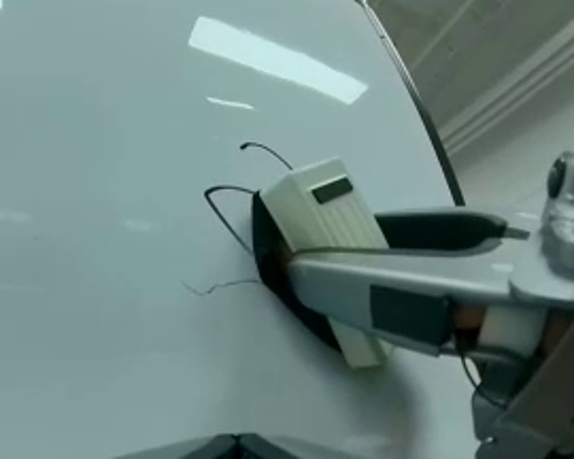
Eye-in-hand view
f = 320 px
Operator: Tell me how far into the scene the spot at x=100, y=120 sits, measured from the camera. Measure in centimeters. A rough figure will do. Answer in JSON.
Robot: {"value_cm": 16}
Operator: At what distance from the camera does the spot at x=460, y=15 appear? Measure in centimeters. A rough figure will do. Answer in JSON.
Robot: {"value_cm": 165}
Operator: Depth comparison between the spot at x=490, y=143 and the spot at x=69, y=30: which is farther? Answer in JSON.
Robot: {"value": "spot at x=490, y=143"}
Operator: I'd like to know which is nearer the camera: the spot at x=141, y=319 or the spot at x=504, y=330. Answer in JSON.
Robot: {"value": "spot at x=504, y=330"}
